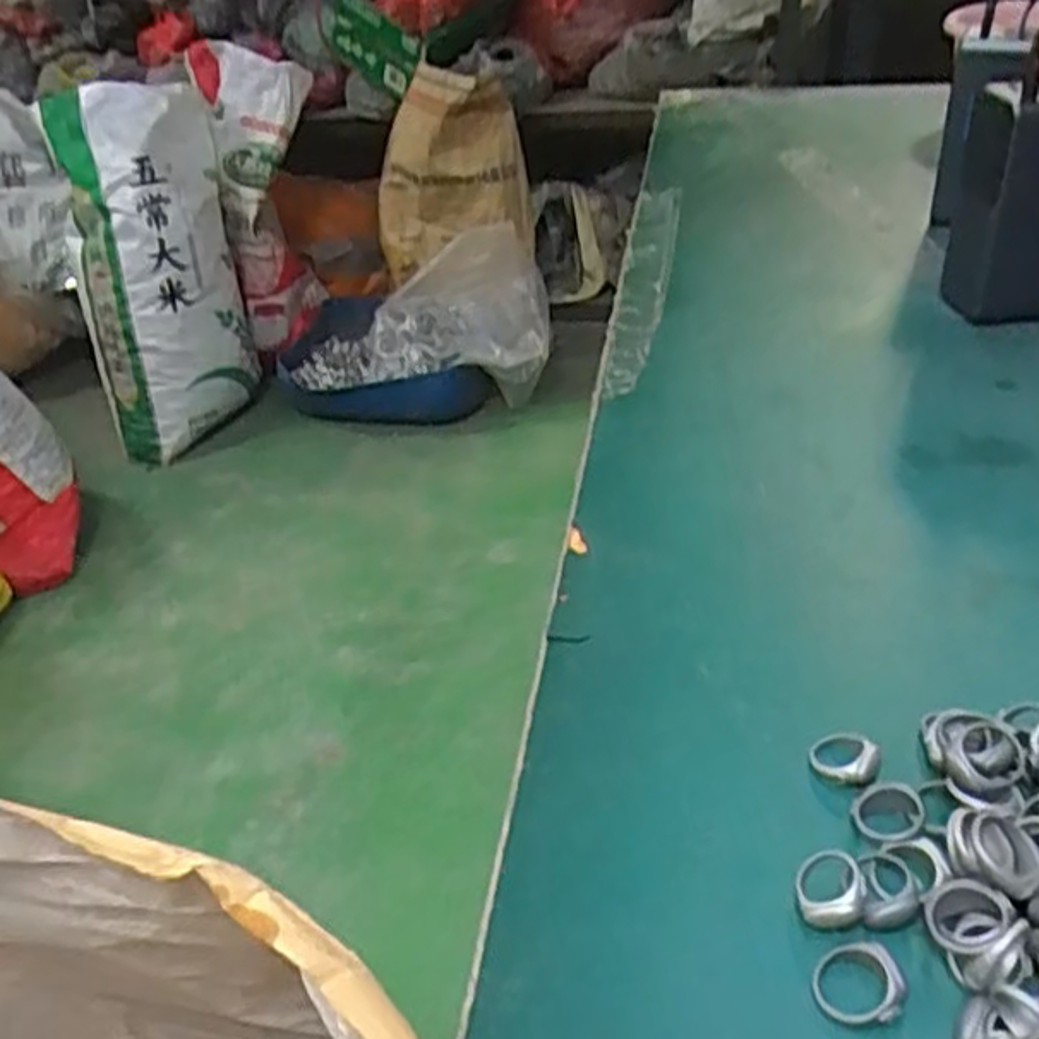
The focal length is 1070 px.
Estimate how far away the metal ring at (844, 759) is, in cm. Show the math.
Endpoints: (808, 759), (880, 759)
True size ≈ 2.5 cm
Size in the image = 880 - 808 = 72 px
Depth = focal length * true size / size in the image = 1070 * 2.5 / 72 = 37.2 cm
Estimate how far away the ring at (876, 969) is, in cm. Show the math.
Endpoints: (810, 985), (906, 985)
True size ≈ 2.7 cm
Size in the image = 906 - 810 = 96 px
Depth = focal length * true size / size in the image = 1070 * 2.7 / 96 = 30.1 cm
